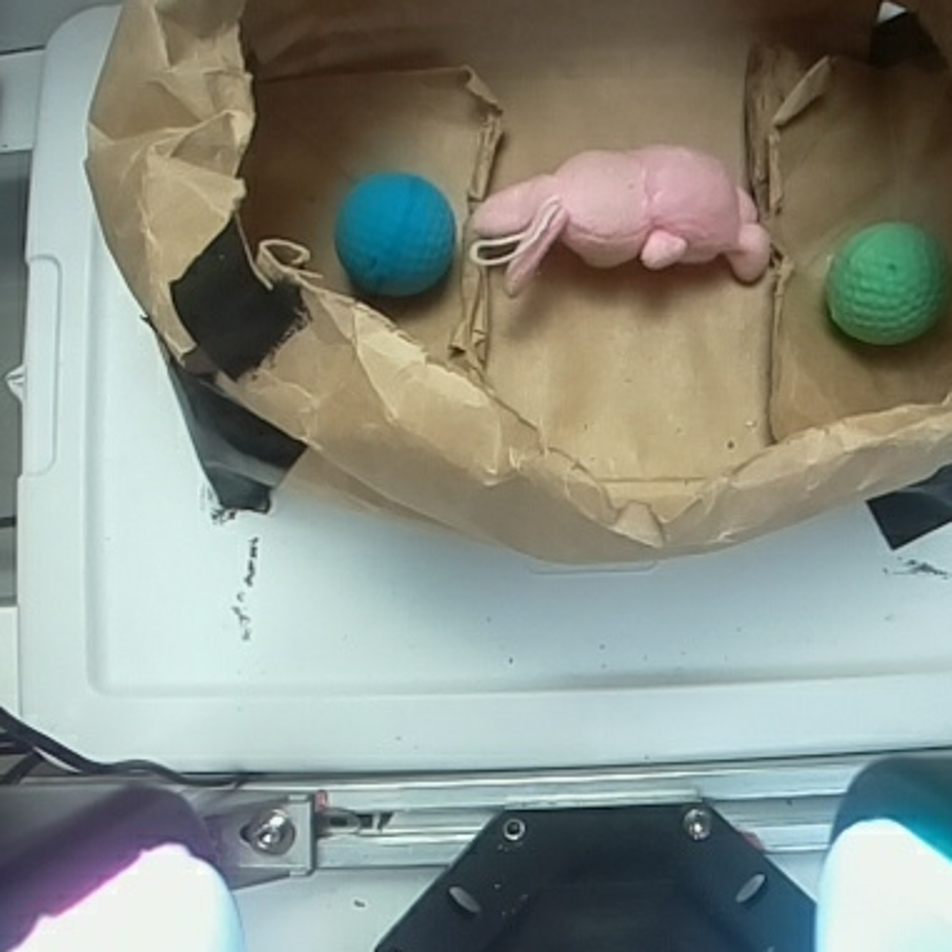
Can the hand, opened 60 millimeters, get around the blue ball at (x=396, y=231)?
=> Yes
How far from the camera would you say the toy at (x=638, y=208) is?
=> 264 millimeters
